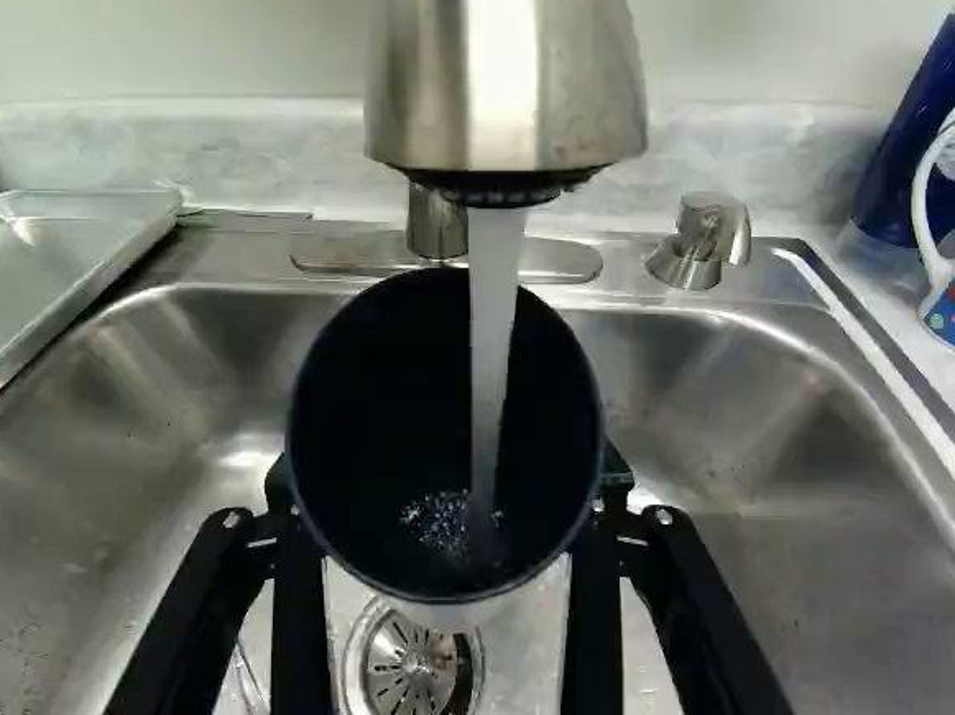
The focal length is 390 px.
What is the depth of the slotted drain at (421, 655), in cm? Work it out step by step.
True span ≈ 11.7 cm
Edges: (342, 655), (484, 655)
Span in pixels = 484 - 342 = 142 px
Depth = focal length * true span / span in pixels = 390 * 11.7 / 142 = 32.1 cm
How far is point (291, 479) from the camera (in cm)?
9.7
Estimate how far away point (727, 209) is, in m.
0.253
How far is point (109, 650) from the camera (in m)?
0.305
